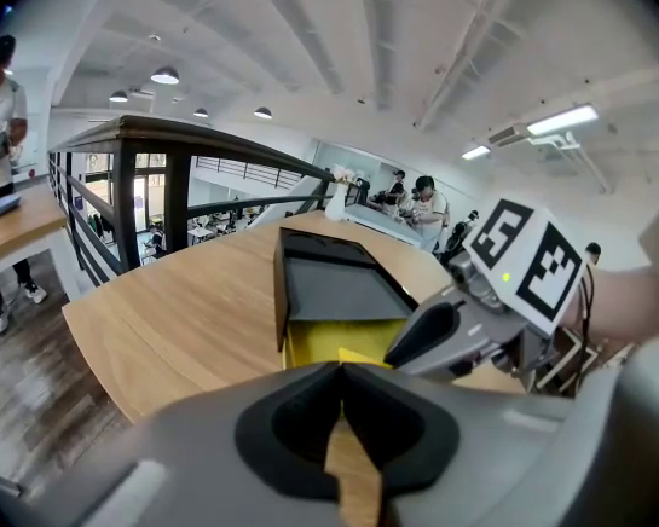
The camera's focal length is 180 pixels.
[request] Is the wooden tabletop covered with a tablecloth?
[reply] No, the wood is bare.
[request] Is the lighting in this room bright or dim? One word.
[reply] Bright
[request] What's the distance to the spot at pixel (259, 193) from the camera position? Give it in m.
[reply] ~6.20 m
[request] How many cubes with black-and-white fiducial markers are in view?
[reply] There is one marker cube.
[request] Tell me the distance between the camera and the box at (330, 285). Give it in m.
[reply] ~0.27 m
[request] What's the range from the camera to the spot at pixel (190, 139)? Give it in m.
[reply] ~0.34 m
